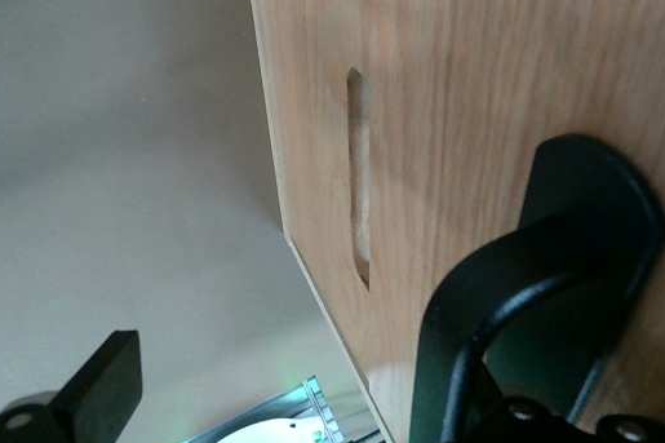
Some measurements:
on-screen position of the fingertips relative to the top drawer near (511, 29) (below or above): Below.
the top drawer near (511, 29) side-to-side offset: Right: 5 cm.
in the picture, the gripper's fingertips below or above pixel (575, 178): Below.
